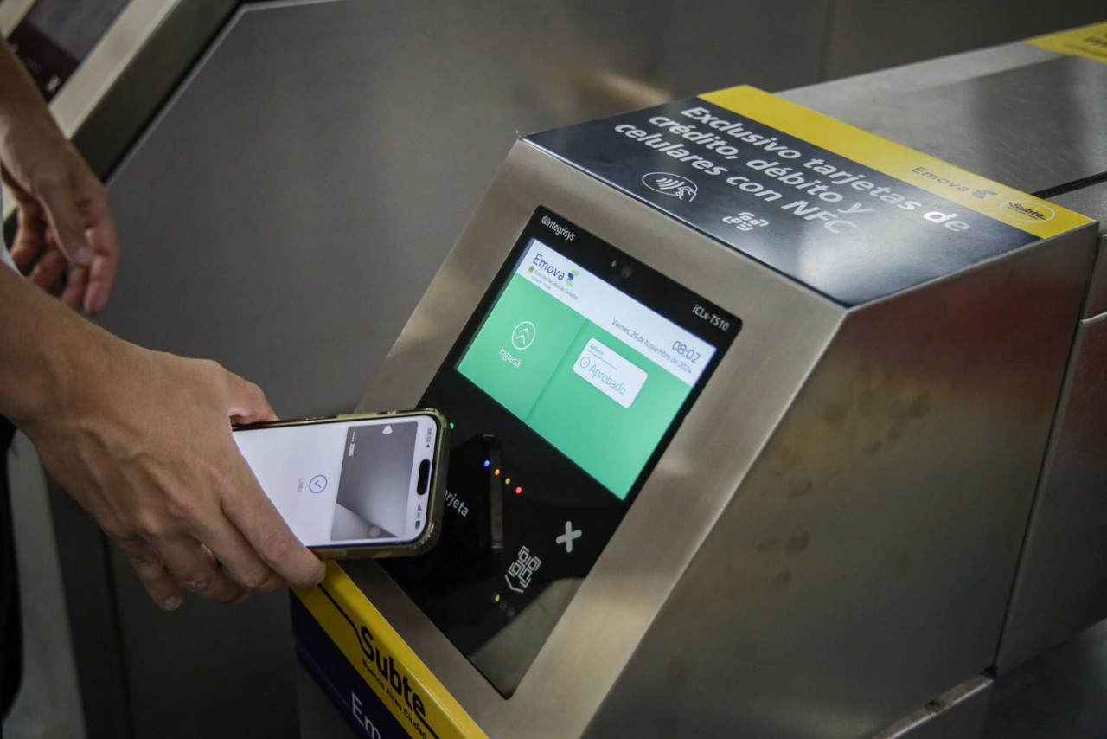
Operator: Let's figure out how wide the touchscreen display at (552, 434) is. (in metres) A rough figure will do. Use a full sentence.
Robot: Side to side, the width of the touchscreen display at (552, 434) is about 0.12m.
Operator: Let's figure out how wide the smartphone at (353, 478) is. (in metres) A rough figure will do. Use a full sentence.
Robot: Side to side, the width of the smartphone at (353, 478) is about 0.08m.
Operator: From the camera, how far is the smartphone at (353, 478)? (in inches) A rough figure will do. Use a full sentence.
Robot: The smartphone at (353, 478) has a depth from the camera of 36in.
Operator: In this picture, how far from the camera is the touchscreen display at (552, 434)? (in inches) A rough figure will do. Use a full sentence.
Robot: In camera coordinates, the touchscreen display at (552, 434) has a depth of 36in.
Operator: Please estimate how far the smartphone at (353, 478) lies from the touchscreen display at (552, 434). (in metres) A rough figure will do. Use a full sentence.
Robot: A straight line from the smartphone at (353, 478) to the touchscreen display at (552, 434) would be 0.11m long.
